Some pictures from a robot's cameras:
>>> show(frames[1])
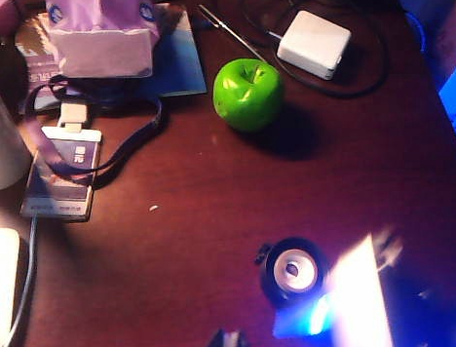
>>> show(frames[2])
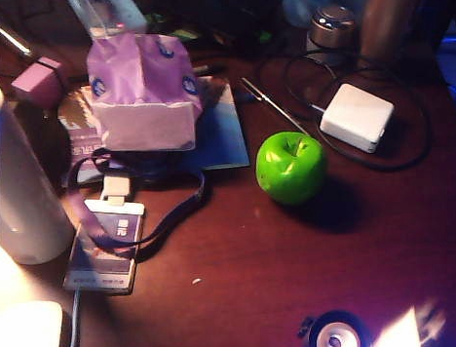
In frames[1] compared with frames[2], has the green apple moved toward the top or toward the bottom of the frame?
toward the top
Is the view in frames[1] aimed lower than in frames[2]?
yes
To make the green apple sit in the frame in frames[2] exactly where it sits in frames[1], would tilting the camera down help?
yes
